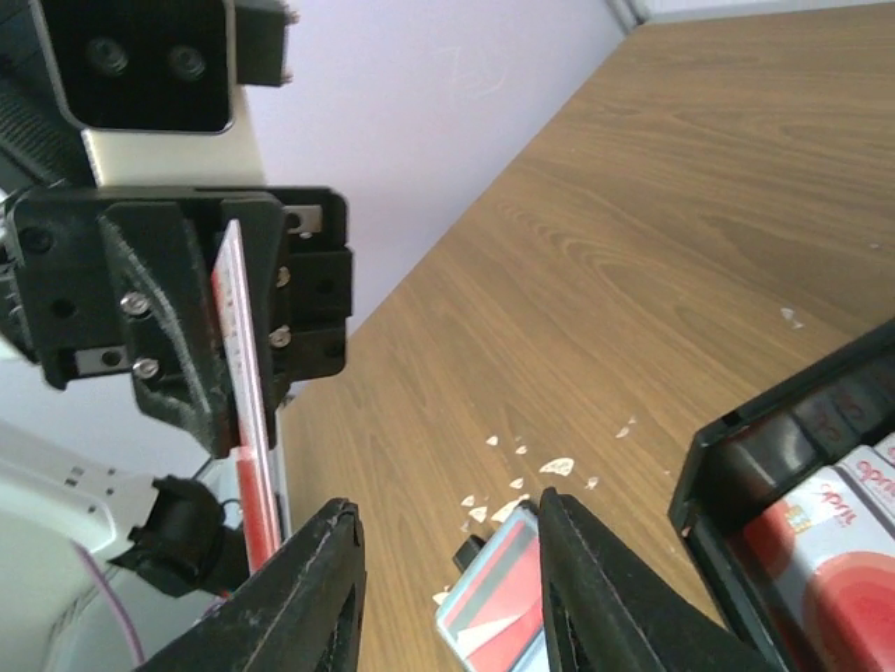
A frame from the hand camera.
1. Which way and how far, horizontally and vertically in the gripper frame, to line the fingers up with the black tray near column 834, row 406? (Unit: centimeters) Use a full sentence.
The sideways and vertical offset from the gripper's axis to the black tray near column 834, row 406 is 16.5 cm right and 5.7 cm down.
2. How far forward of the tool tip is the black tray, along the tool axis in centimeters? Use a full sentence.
Along the tool axis, the black tray sits beyond the tool tip by 12.4 cm.
